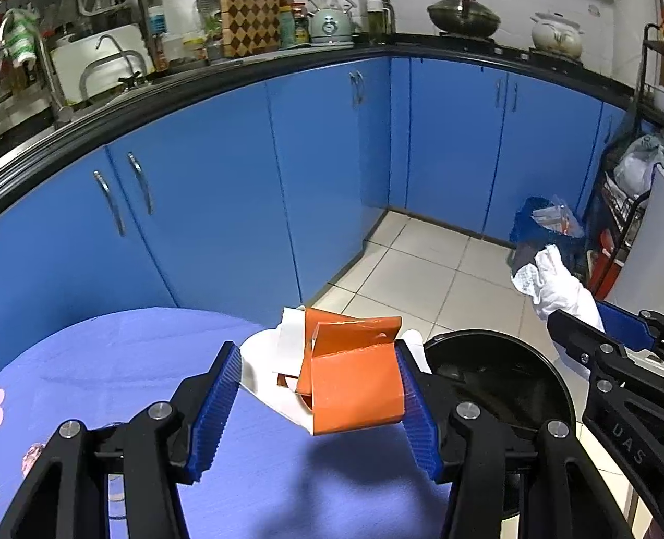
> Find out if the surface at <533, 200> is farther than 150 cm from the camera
No
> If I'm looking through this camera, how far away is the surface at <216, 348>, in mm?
The surface at <216, 348> sits about 269 mm away.
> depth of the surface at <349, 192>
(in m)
Looks like 1.042 m.
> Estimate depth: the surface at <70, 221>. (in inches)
13.4 in from the camera.
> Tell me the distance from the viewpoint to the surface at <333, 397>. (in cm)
Maybe 9.3 cm.
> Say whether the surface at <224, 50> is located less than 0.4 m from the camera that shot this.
No
